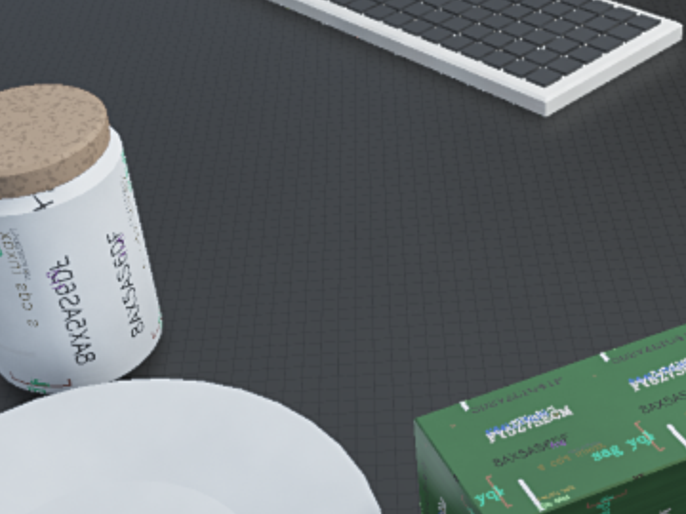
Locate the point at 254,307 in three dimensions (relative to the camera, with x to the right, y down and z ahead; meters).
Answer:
(-0.047, 0.027, 0.652)

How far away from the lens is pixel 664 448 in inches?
17.46

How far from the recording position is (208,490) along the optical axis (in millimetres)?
542

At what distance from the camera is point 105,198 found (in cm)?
56.0

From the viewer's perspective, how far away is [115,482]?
0.551m

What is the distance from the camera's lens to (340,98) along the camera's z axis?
0.825 m

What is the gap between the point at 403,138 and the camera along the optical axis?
776 mm

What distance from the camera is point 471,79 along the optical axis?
2.670 feet

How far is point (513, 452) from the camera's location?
0.448m

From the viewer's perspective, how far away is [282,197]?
735 millimetres

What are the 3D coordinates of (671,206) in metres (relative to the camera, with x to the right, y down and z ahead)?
(0.178, -0.027, 0.690)
